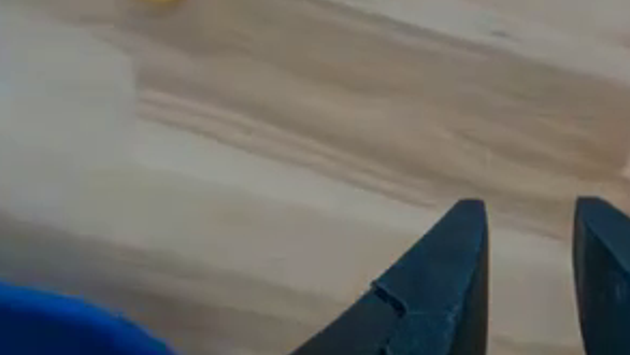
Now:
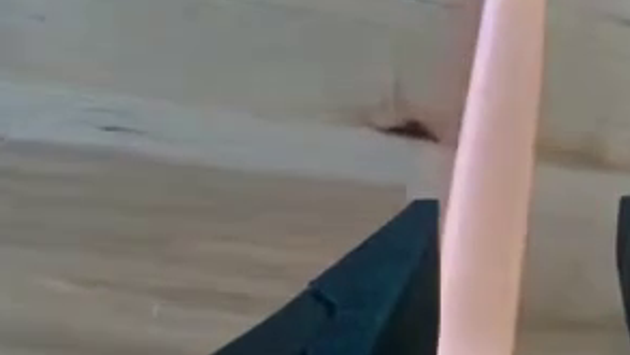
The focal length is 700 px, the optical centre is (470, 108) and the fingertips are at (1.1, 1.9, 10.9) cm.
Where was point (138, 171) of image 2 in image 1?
[505, 62]
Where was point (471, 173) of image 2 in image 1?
out of view
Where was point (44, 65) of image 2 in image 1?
out of view
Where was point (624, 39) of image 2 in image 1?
out of view
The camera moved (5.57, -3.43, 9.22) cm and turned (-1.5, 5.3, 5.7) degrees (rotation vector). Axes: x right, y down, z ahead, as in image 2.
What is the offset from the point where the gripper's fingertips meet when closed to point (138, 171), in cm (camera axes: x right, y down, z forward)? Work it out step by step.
Match in image 1: (505, 62)
Lens distortion: small
With the camera's turn undone = (505, 62) rotated by (1.5, -5.3, -5.7) degrees = (435, 44)
Parallax in x = 435 - 138 = 297 px
Pixels from centre = 435 - 470 = -35 px
Depth = (focal length · move right - pixels from centre · move ahead) / parallax = (700 · 5.57 - (-35) · 9.22) / 297 = (3899 - (-322.7)) / 297 = 4221.7 / 297 = 14.2 cm
Right of the camera = (x - centre x) · depth / focal length = (138 - 470) · 14.2 / 700 = -6.7 cm
Down from the camera = (y - centre y) · depth / focal length = (171 - 108) · 14.2 / 700 = 1.3 cm
From the fingertips = (right, down, depth) - fingertips = (-6.7, 1.3, 14.2) - (1.1, 1.9, 10.9) = (-7.8, -0.6, 3.3) cm
Between the fingers? no
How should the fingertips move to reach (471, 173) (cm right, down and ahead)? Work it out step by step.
Match in image 1: out of view, so can't triangulate
Depth by eye ≈ 14.9 cm
Right of the camera = (x - centre x) · depth / focal length = (471 - 470) · 14.9 / 700 = 0.0 cm
Down from the camera = (y - centre y) · depth / focal length = (173 - 108) · 14.9 / 700 = 1.4 cm
From the fingertips = (right, down, depth) - fingertips = (0.0, 1.4, 14.9) - (1.1, 1.9, 10.9) = (-1.1, -0.5, 4.0) cm
Between the fingers? no
